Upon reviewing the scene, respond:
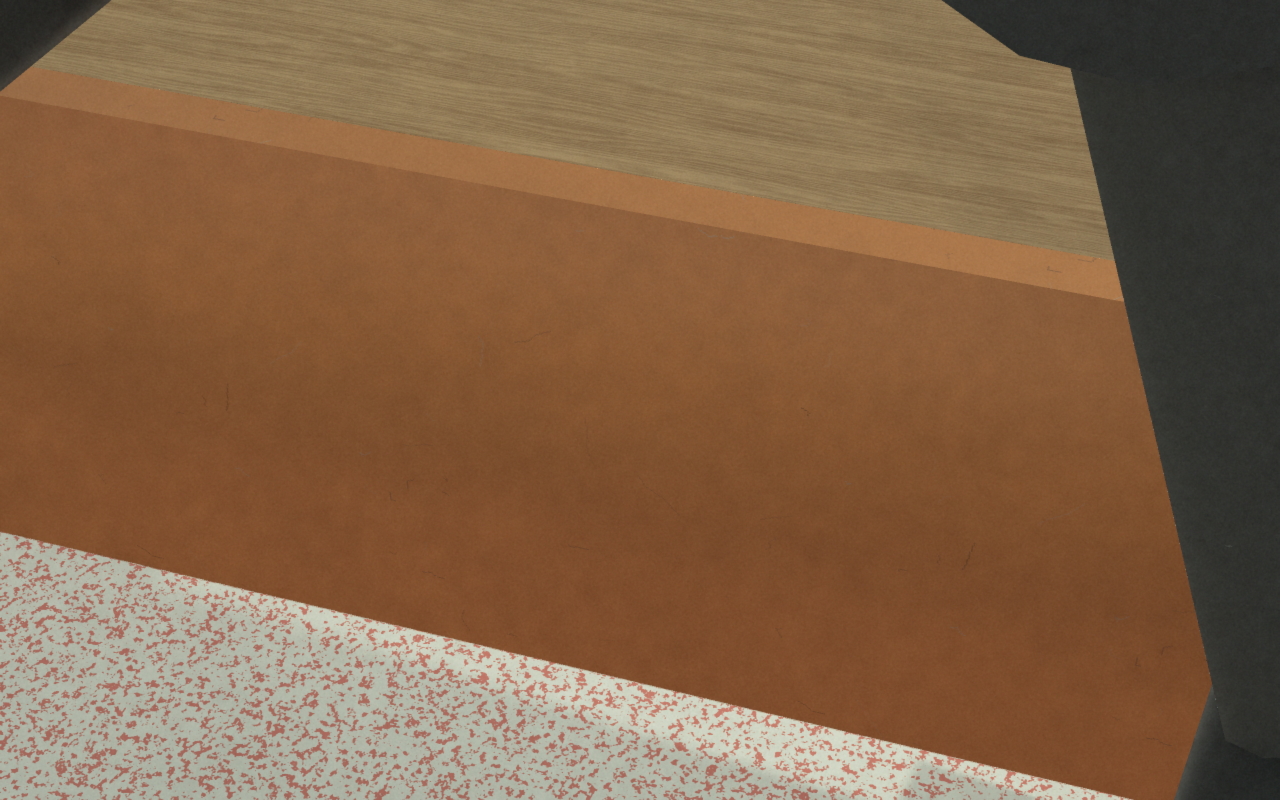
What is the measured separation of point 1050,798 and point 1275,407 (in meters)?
0.28

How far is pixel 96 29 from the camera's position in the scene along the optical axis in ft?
8.41

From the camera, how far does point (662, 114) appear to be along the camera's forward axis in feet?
7.93

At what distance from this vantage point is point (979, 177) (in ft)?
7.62

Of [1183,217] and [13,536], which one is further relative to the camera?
[13,536]

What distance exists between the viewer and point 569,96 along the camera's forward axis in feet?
8.03

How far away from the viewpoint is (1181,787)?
0.50 m

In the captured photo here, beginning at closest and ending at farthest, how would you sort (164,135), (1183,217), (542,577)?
(1183,217)
(164,135)
(542,577)

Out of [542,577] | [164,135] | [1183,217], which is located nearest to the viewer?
[1183,217]

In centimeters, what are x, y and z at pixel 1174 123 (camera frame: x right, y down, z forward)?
(9.7, -5.0, 37.1)

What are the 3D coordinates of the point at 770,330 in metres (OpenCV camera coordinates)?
(0.045, -0.024, 0.705)

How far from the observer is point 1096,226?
2255 mm

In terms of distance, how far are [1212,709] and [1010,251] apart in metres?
0.20

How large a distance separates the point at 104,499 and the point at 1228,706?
1.807ft

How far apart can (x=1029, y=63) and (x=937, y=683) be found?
1.81m

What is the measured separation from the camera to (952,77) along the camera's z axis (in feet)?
8.11

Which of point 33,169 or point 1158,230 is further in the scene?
point 33,169

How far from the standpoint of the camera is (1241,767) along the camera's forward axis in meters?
0.47

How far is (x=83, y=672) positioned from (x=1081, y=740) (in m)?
0.38

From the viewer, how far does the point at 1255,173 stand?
0.37 metres

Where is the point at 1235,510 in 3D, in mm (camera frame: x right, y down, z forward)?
(124, 23, 424)

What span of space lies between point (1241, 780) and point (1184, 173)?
164mm
